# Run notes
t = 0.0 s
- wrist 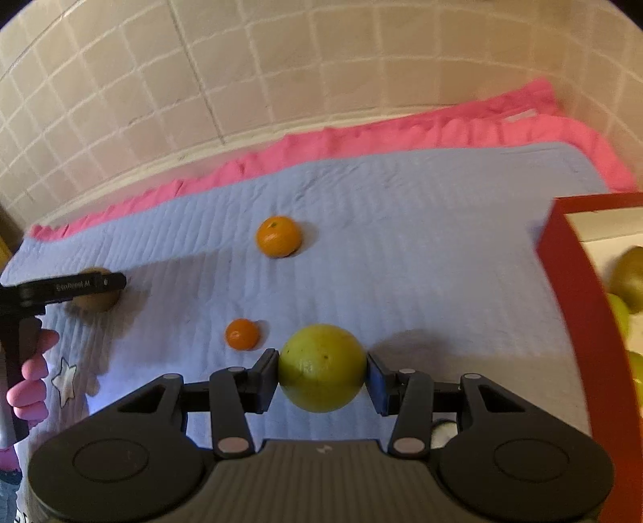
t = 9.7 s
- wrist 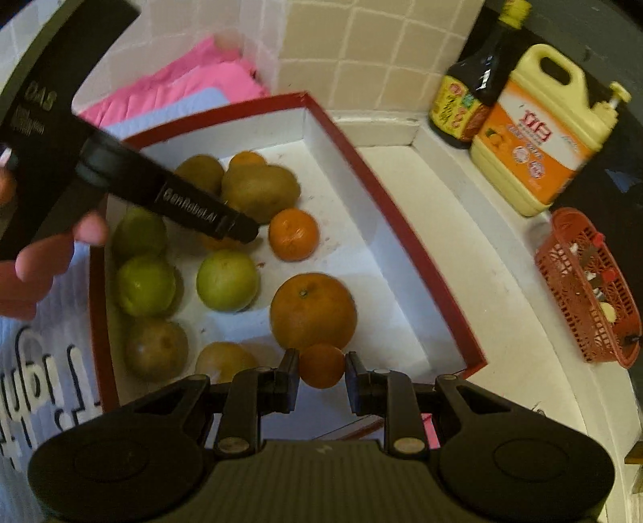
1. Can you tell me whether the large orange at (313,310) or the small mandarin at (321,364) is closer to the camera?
The small mandarin.
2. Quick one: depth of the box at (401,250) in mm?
~212 mm.
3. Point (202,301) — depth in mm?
~224 mm.
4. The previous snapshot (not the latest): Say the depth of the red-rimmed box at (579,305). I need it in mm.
~170 mm.
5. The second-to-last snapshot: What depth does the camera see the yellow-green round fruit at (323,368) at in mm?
~120 mm.
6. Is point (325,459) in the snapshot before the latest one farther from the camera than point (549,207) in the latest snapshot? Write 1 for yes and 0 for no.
0
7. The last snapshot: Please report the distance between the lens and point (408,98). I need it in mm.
~368 mm.
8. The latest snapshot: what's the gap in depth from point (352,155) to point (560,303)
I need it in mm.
~46 mm.
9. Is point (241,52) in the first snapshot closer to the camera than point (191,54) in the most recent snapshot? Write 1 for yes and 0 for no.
1
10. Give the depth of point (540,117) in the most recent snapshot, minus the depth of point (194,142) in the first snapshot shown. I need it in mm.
-122 mm.
